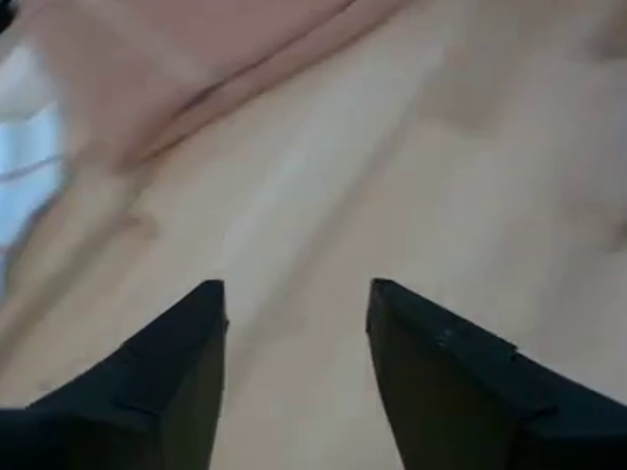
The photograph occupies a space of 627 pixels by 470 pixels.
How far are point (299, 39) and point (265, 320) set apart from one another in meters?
0.181

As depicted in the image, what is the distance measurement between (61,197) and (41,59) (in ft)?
0.349

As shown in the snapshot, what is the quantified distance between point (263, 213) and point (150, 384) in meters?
0.248

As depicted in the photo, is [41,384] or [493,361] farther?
[41,384]

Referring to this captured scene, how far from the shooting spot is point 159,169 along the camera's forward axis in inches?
12.80

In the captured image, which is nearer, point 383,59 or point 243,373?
point 243,373

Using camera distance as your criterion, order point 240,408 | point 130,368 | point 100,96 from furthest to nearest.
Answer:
1. point 100,96
2. point 240,408
3. point 130,368

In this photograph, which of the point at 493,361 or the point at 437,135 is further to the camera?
the point at 437,135

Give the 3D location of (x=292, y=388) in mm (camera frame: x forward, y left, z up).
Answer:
(268, 11, -74)

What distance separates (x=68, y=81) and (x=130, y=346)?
1.049 ft

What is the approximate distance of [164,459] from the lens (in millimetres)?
61

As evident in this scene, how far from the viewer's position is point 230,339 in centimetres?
27.9

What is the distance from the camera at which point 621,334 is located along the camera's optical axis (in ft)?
0.902

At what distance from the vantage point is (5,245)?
30.3 cm

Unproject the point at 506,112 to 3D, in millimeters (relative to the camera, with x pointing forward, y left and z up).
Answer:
(331, -110, 71)

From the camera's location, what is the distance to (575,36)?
0.352m

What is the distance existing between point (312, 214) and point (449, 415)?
9.24 inches

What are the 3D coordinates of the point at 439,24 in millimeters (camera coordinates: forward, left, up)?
(363, -80, 137)

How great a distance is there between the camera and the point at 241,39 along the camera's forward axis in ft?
1.134

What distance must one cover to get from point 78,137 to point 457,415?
0.328 metres

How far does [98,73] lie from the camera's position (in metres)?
0.340

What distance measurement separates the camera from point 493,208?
305mm

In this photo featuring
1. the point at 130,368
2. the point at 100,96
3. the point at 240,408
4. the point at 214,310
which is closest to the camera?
the point at 130,368
